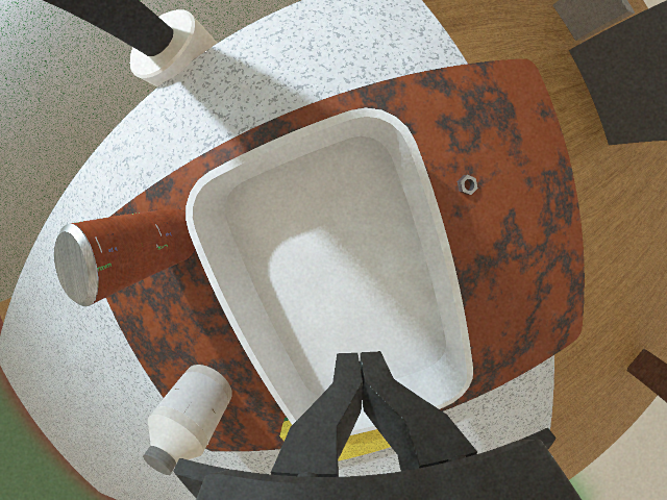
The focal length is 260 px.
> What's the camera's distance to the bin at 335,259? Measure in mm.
About 231 mm
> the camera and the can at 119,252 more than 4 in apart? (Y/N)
Y
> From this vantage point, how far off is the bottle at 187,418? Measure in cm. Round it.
About 19 cm
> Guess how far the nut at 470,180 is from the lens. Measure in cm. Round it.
About 21 cm
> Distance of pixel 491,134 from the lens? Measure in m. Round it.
About 0.21 m
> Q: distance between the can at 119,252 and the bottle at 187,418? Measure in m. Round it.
About 0.17 m
